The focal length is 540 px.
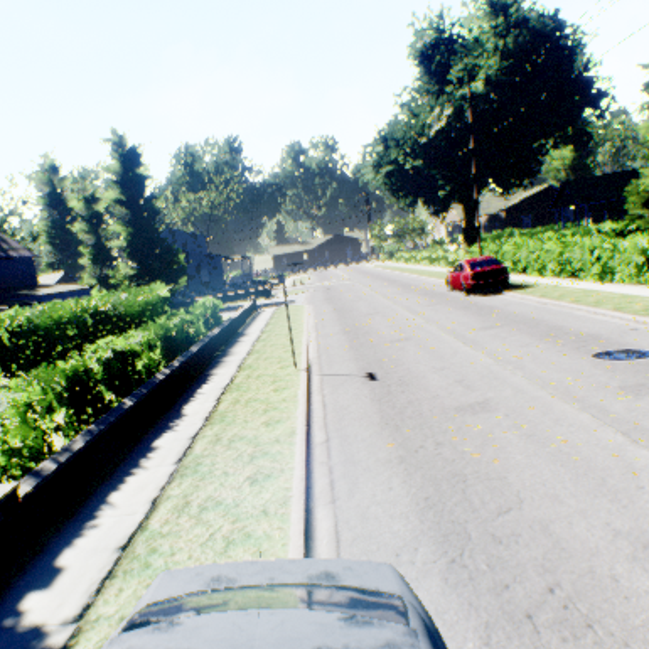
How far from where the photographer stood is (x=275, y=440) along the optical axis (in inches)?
358

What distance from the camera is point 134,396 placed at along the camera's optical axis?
10722 millimetres

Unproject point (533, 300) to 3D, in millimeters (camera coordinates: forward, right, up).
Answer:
(22699, 7914, 737)

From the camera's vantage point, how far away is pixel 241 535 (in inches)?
232

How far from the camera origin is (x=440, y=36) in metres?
57.2

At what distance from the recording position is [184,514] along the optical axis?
6.56 metres

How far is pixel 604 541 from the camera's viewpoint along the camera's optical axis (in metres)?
5.40

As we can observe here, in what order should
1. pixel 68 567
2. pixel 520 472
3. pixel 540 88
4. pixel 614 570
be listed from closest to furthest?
pixel 614 570
pixel 68 567
pixel 520 472
pixel 540 88

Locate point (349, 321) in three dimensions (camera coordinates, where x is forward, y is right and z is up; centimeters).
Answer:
(2454, 99, 2)

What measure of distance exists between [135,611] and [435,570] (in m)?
3.21

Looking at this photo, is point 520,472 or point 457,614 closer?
point 457,614

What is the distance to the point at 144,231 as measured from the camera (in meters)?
47.2

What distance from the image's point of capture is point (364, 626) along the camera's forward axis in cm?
214

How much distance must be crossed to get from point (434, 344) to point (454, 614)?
1221 centimetres

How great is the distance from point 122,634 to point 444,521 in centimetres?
459

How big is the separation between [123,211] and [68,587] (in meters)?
47.3

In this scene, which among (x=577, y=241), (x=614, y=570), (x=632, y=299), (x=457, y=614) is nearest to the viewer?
(x=457, y=614)

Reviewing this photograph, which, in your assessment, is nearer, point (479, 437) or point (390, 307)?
point (479, 437)

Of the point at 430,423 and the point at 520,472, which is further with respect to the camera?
the point at 430,423

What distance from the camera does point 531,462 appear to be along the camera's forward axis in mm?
7403

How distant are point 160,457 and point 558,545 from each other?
617 cm

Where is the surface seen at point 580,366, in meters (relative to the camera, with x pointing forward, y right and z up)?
(11.95, 5.14, -0.96)

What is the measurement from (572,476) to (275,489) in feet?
11.9
